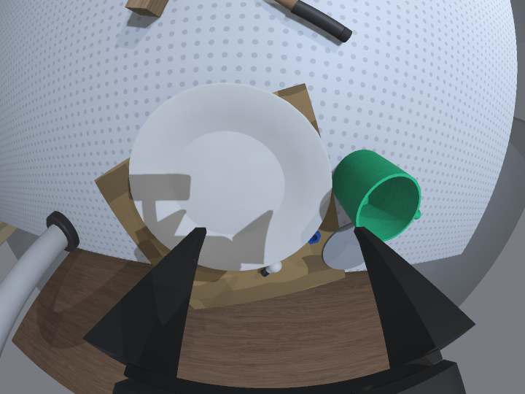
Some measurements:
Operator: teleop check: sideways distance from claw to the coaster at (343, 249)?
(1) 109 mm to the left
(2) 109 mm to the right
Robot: 2
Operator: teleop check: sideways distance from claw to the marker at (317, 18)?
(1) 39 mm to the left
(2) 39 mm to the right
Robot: 2
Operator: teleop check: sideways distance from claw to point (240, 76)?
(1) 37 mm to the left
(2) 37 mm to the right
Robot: 1
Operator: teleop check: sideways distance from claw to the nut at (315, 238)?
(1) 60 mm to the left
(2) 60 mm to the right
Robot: 2
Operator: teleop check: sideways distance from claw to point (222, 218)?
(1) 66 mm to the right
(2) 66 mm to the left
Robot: 2
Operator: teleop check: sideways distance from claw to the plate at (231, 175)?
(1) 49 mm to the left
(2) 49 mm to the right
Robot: 1
